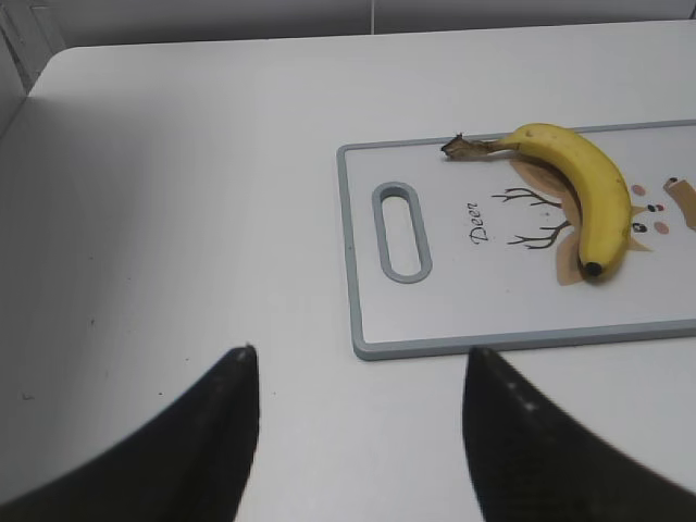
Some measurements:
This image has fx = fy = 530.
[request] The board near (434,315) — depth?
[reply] 39.2cm
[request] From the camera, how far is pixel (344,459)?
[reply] 33.2cm
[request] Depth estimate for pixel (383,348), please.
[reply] 37.3cm
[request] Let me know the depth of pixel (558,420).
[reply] 8.8cm
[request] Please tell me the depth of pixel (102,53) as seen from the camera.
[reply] 64.5cm
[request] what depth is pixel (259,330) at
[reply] 39.3cm
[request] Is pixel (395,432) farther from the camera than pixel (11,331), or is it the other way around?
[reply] Pixel (11,331)
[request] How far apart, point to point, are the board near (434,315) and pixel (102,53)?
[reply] 52.1cm
